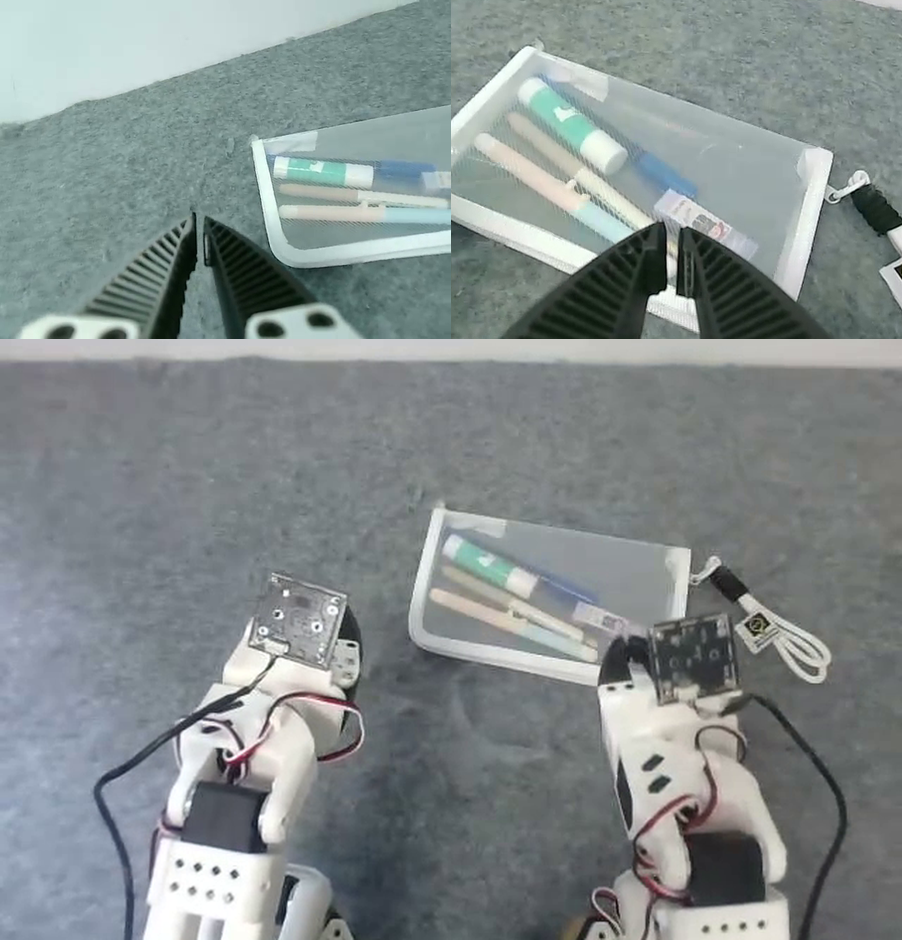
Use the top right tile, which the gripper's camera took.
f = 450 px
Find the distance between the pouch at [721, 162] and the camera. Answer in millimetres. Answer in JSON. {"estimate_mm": 289}
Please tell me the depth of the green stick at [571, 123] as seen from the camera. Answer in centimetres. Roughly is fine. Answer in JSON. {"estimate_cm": 29}
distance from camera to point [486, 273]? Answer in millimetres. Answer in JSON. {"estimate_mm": 239}
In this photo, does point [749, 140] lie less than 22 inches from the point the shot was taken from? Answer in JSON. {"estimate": true}
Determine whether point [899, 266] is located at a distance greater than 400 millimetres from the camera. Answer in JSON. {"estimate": false}
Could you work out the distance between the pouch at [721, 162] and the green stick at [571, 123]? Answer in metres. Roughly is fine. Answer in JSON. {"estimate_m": 0.10}
